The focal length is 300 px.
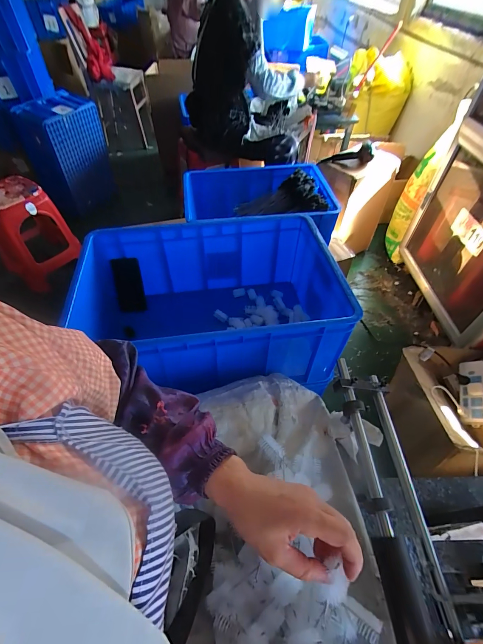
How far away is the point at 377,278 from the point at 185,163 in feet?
4.526

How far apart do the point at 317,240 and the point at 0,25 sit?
7.424ft

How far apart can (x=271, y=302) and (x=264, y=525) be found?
0.729 m

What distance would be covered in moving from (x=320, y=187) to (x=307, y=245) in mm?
636

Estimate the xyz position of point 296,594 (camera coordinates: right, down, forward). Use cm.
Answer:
(6.4, 32.2, 34.1)

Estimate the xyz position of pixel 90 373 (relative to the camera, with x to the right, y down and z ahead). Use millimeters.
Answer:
(-149, 51, 293)

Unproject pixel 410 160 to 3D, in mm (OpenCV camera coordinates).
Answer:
(1262, -1199, 2343)

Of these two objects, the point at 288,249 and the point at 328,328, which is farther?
the point at 288,249

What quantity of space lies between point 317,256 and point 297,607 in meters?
0.726

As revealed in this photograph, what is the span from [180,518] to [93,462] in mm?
228

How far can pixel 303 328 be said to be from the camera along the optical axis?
0.605 meters

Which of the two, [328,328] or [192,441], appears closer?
[192,441]

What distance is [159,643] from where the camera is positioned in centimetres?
15.5

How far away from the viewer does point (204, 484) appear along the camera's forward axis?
29.4 cm

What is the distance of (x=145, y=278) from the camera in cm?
96.2

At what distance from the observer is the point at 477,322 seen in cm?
116.4

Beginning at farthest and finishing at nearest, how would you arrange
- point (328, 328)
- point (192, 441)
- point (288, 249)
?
point (288, 249) → point (328, 328) → point (192, 441)

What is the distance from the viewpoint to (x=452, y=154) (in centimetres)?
132.4

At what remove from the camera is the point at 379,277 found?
188.5 centimetres

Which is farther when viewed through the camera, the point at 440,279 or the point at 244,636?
the point at 440,279

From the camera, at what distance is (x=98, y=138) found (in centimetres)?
228.1

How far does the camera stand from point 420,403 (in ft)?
3.386

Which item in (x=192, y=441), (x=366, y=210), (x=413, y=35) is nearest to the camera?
(x=192, y=441)
